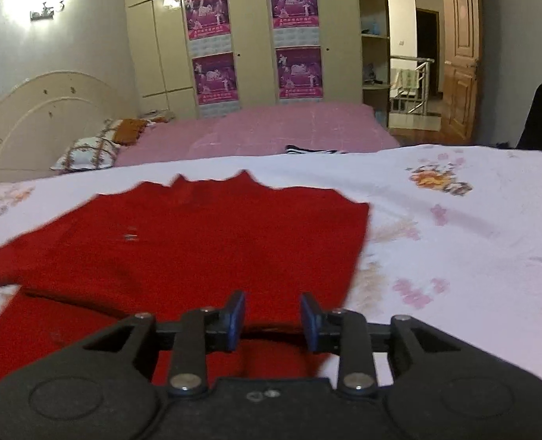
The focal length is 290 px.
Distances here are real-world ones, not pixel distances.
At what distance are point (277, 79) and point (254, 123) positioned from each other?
3.430ft

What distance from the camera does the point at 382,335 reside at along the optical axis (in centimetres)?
8.4

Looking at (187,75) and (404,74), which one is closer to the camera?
(187,75)

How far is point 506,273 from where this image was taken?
191 millimetres

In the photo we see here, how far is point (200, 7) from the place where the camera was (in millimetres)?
1966

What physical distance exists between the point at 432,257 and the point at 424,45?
6122 mm

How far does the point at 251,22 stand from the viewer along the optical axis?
2033 mm

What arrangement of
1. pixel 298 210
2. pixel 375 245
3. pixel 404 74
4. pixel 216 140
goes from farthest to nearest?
pixel 404 74, pixel 216 140, pixel 298 210, pixel 375 245

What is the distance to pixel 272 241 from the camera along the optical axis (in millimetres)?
267

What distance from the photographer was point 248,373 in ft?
0.530

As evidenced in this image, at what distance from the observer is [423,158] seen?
386 mm

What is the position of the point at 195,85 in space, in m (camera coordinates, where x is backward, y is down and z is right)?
(-2.379, -1.218, -0.683)

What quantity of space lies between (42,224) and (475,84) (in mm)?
2937

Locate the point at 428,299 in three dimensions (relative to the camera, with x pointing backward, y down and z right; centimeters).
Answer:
(-19.0, 5.9, 11.8)

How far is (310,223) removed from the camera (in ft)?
0.929

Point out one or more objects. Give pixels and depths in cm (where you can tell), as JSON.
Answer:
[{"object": "wooden door", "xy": [461, 60], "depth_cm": 207.4}, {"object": "cream headboard", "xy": [45, 118], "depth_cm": 132.2}, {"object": "striped cloth", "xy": [312, 150]}, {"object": "pink bed", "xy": [281, 127], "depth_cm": 140.0}, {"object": "white floral sheet", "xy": [477, 236], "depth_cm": 23.7}]

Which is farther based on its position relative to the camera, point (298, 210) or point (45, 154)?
point (45, 154)

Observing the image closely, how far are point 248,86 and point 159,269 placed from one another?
2431 millimetres
